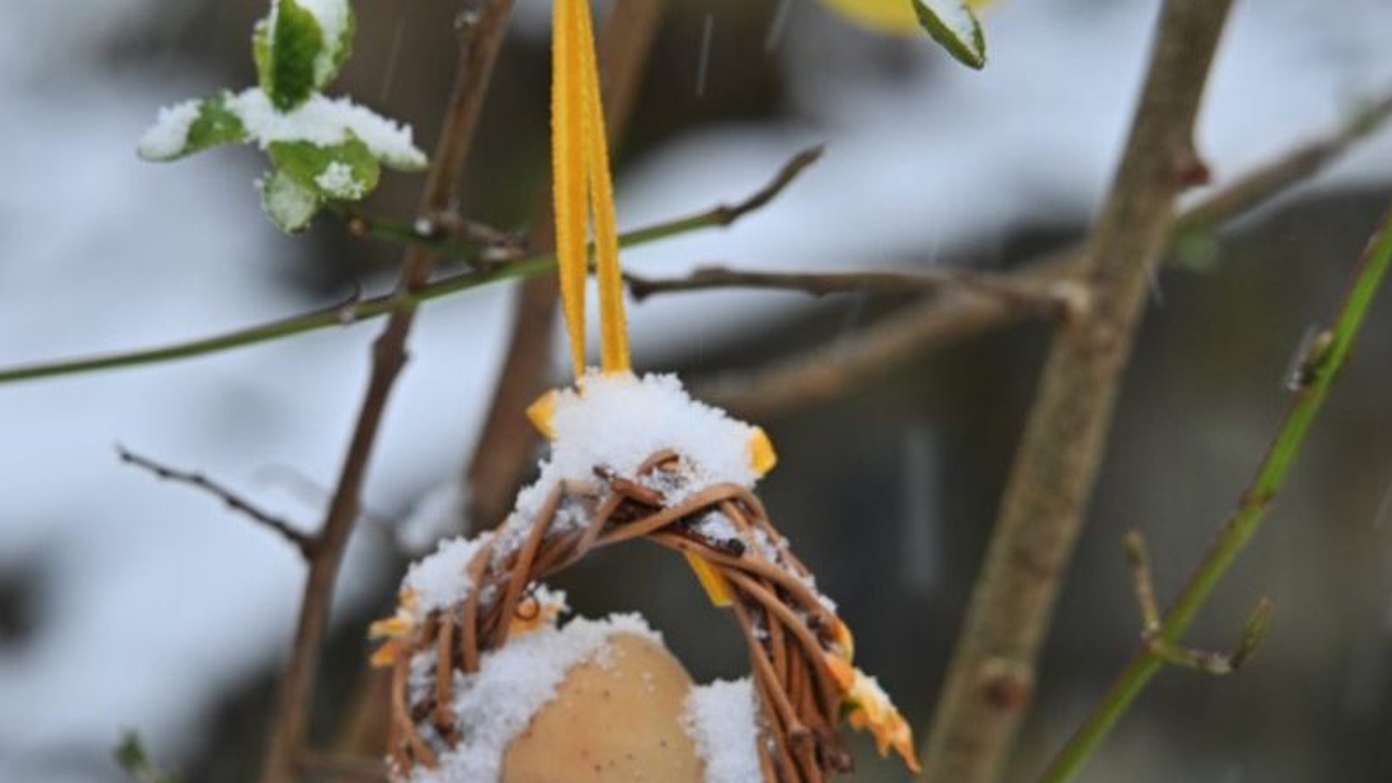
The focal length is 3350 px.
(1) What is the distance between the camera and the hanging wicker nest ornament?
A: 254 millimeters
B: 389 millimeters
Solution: B: 389 millimeters
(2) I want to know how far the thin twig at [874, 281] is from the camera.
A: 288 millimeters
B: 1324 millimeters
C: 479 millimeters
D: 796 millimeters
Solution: C: 479 millimeters
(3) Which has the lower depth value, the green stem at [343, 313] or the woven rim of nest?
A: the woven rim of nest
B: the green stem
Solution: A: the woven rim of nest
